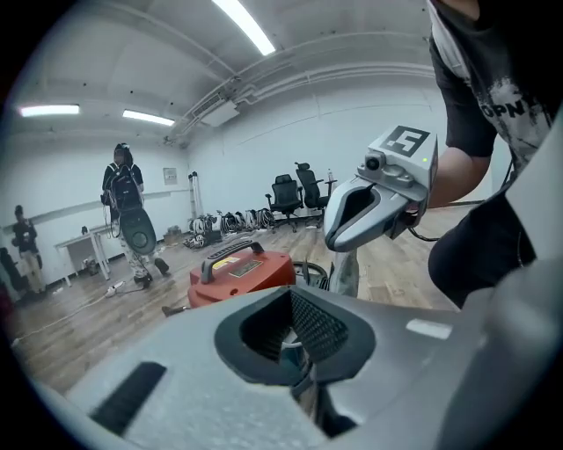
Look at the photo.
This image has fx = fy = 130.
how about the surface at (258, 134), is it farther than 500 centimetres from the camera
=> no
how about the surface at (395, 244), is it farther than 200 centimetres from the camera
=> no
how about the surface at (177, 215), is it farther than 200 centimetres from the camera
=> yes
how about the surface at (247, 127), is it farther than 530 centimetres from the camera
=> no
